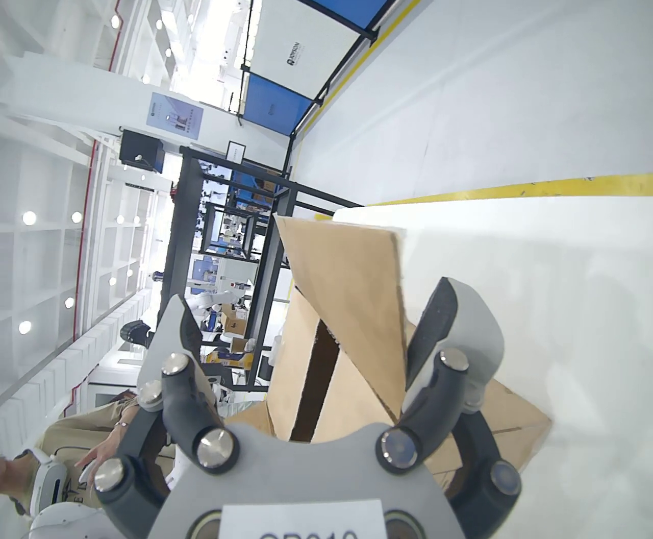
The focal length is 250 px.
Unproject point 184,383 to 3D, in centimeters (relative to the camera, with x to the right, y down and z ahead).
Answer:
(-4.0, 3.3, 6.9)

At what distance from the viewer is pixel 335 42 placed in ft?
7.816

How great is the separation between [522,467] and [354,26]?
3081 mm

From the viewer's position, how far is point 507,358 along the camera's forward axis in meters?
0.245

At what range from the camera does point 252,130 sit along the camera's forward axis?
3837 millimetres

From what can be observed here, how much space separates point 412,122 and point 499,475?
185.4cm

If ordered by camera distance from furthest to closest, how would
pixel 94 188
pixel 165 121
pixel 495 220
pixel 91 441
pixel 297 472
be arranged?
pixel 94 188, pixel 165 121, pixel 91 441, pixel 495 220, pixel 297 472

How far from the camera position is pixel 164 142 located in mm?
3630

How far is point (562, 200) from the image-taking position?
8.52 inches

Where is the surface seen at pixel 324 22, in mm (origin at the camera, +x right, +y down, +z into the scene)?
(1, -2317, 2186)

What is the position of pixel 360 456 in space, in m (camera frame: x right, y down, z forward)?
(0.008, 0.044, 0.057)

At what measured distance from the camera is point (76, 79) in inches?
116.62

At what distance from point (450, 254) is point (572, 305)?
14.4 cm

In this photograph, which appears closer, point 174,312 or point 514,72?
point 174,312

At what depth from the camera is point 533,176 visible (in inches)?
32.65

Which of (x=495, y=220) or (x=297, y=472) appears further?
(x=495, y=220)

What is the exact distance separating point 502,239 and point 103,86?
4952 millimetres

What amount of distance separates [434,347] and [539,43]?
144.3 cm

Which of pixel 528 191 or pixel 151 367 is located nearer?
pixel 151 367

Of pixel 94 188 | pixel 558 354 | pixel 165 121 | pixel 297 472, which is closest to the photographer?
pixel 297 472

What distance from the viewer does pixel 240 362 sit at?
894mm

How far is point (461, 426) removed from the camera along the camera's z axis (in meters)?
0.075

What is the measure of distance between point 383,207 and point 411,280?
18.3 centimetres
